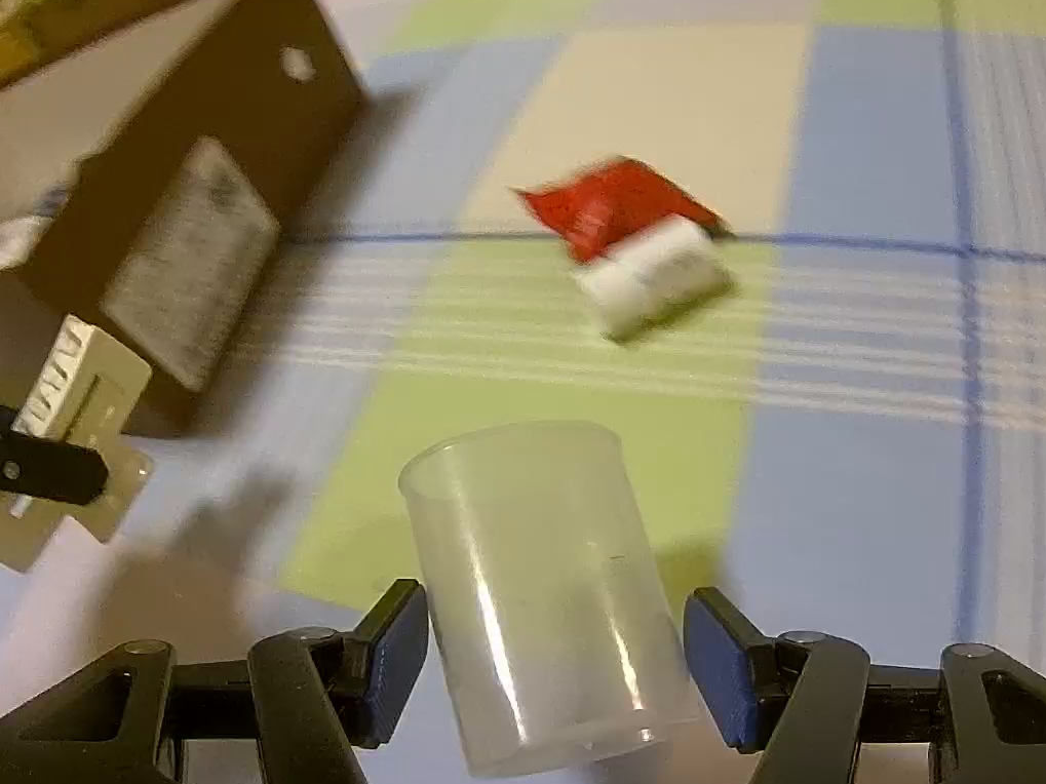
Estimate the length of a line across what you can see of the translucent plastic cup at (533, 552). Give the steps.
Physical size ≈ 6.7 cm
Opposite edges: (499, 426), (591, 762)
Apparent size = √((591 − 499)² + (762 − 426)²) = 348 px
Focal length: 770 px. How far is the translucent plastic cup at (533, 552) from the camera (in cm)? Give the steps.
Depth = focal length × physical size / apparent size = 770 × 6.7 / 348 = 14.8 cm
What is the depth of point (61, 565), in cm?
29.8
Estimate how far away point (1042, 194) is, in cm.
26.1
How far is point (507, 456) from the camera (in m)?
0.149
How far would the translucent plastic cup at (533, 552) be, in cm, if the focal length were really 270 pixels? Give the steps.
Depth = focal length × physical size / apparent size = 270 × 6.7 / 348 = 5.2 cm
